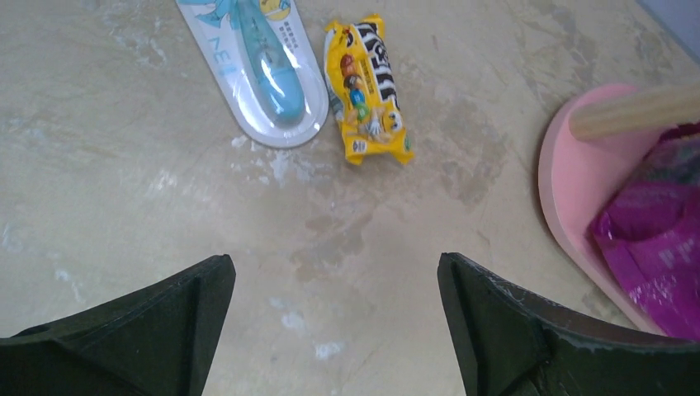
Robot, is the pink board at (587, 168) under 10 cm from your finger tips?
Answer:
nope
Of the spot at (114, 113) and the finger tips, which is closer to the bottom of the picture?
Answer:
The finger tips are nearer the bottom of the picture than the spot at (114, 113).
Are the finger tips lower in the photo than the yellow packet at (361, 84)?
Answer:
Yep.
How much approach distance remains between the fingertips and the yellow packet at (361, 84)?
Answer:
Looks like 14.6 cm.
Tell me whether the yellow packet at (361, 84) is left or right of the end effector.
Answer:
Right, that's it.
